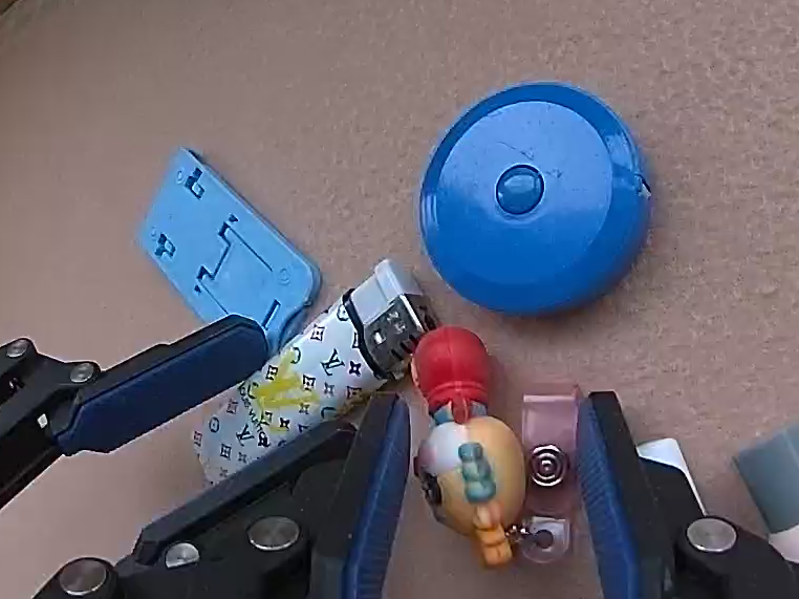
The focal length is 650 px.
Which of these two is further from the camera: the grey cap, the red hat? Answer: red hat
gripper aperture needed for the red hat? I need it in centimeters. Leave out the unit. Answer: 1.5
